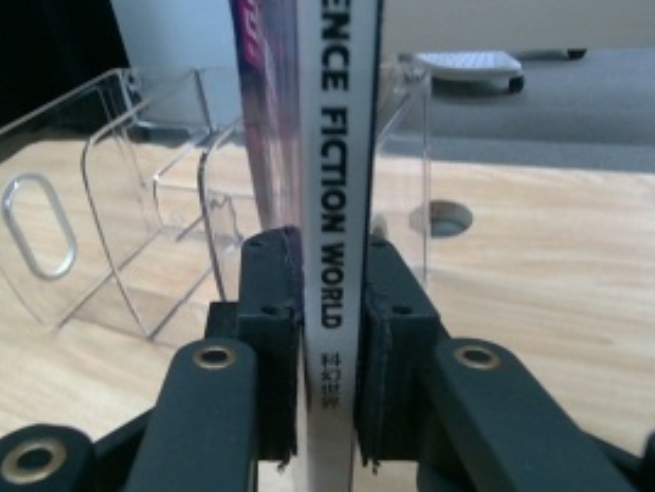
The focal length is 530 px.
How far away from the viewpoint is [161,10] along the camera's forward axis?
1619 mm

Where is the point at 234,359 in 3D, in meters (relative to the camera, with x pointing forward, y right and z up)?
(0.071, -0.013, -0.015)

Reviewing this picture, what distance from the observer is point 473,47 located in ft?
4.62

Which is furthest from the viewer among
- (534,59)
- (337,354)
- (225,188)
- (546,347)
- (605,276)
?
(534,59)

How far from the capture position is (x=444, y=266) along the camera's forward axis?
0.37 meters

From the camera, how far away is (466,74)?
187.7 cm

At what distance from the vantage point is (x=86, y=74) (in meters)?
1.60

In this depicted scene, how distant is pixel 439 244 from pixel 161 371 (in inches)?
8.32

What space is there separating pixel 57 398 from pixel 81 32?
1554 mm

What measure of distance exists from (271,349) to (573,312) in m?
0.29

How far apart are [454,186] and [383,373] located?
0.39 meters

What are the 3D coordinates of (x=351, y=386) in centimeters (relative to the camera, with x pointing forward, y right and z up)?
(8.0, 0.3, -2.1)

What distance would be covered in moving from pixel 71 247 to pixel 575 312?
1.096ft

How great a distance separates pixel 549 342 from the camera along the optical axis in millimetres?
314

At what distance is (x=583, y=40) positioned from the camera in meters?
1.32

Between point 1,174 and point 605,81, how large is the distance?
2.00 meters

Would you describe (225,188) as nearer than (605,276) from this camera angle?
Yes

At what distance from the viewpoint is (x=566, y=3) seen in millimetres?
1281

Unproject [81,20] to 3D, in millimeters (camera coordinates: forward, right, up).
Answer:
(1533, -754, 693)

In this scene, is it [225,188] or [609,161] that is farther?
[609,161]

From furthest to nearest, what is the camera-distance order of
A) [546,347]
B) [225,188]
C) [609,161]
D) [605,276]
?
[609,161] > [605,276] > [546,347] > [225,188]

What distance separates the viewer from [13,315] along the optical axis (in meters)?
0.39
